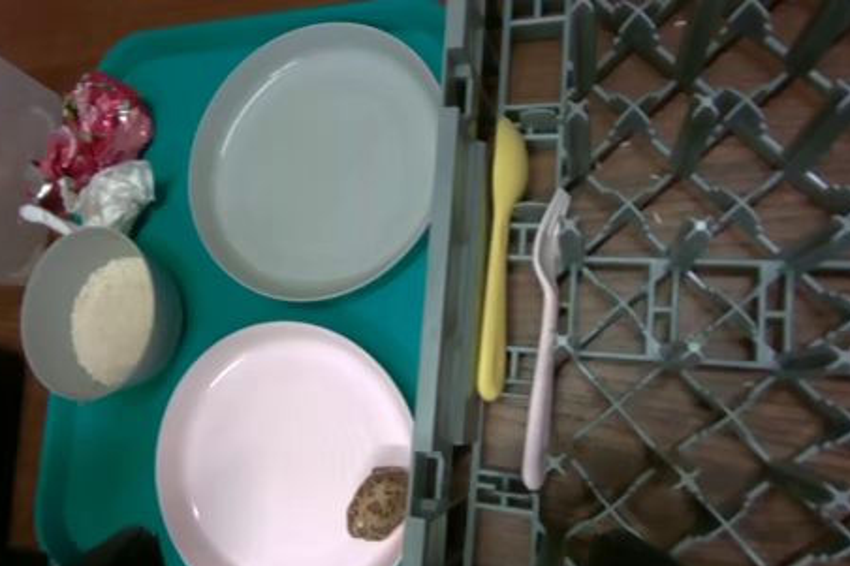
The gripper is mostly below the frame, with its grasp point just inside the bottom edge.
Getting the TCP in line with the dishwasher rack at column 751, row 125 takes 19.3 cm right and 4.1 cm up.
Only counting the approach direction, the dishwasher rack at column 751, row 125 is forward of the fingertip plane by 25.7 cm.
